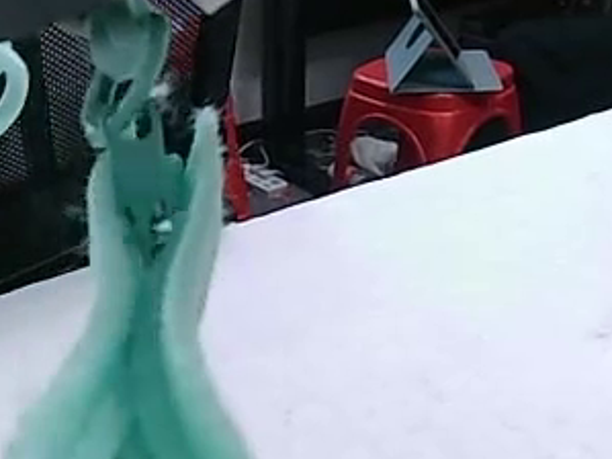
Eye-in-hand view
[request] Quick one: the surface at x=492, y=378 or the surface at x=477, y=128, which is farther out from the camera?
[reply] The surface at x=477, y=128, I'd say.
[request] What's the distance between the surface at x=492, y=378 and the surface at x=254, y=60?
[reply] Looks like 2.09 m.
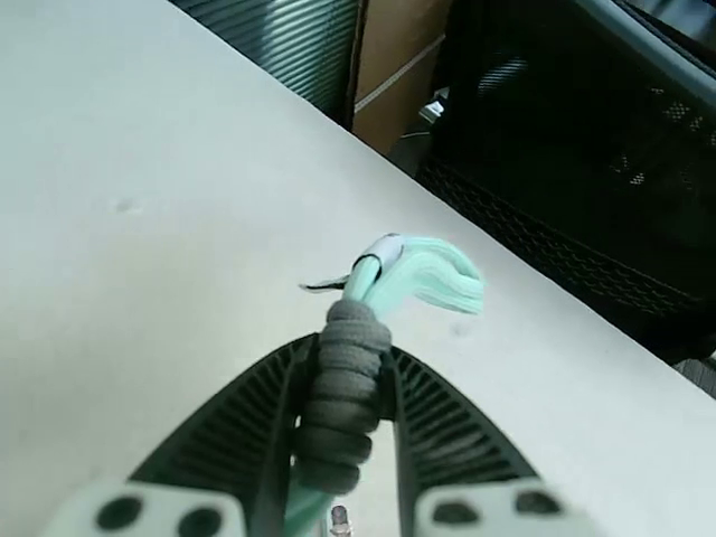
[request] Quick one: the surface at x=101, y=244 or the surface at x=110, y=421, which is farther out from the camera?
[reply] The surface at x=101, y=244, I'd say.
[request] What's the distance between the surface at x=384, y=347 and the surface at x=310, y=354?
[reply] Looks like 0.02 m.
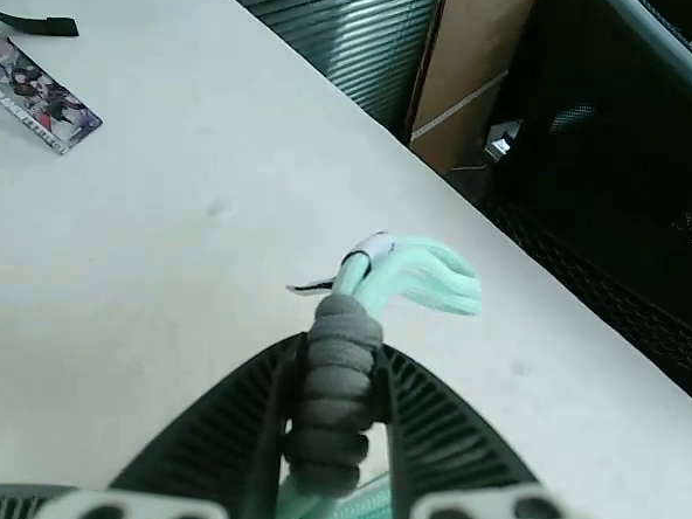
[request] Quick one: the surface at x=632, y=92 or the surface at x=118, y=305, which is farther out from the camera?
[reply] The surface at x=632, y=92, I'd say.
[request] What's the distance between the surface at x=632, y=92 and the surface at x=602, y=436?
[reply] Looks like 0.29 m.
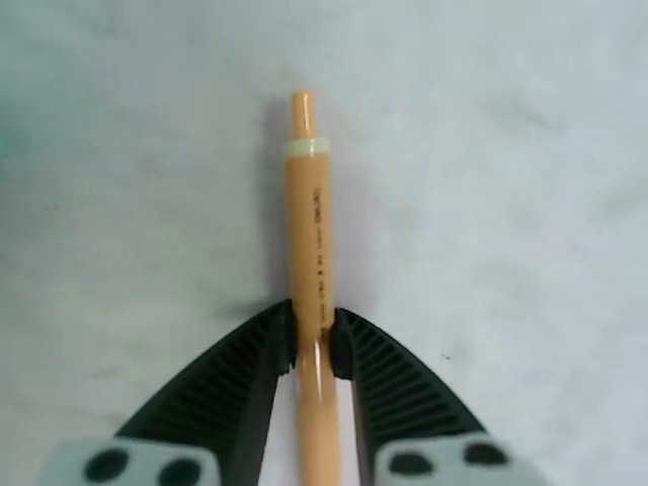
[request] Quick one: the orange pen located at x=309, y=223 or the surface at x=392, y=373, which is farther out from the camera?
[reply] The orange pen located at x=309, y=223, I'd say.
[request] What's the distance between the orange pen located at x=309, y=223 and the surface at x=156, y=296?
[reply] Looks like 0.05 m.
